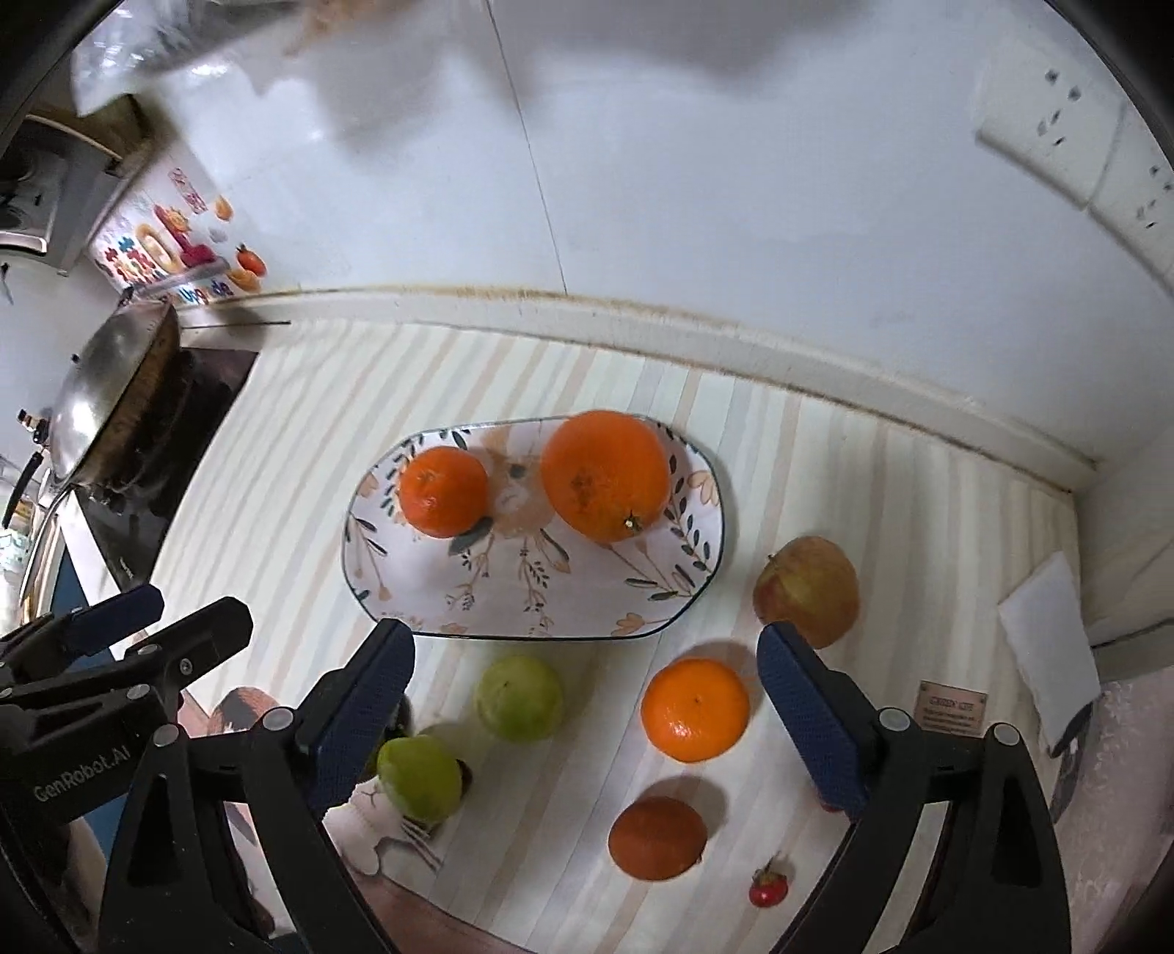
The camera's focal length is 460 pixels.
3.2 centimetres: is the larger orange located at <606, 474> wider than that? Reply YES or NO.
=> YES
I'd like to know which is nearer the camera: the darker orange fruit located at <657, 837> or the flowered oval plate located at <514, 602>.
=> The darker orange fruit
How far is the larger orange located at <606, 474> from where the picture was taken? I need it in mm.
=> Around 247 millimetres
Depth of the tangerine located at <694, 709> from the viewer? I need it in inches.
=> Around 8.6 inches
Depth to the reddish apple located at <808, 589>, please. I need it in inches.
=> Around 8.7 inches
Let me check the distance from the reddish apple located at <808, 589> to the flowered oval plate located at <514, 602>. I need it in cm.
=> Around 18.4 centimetres
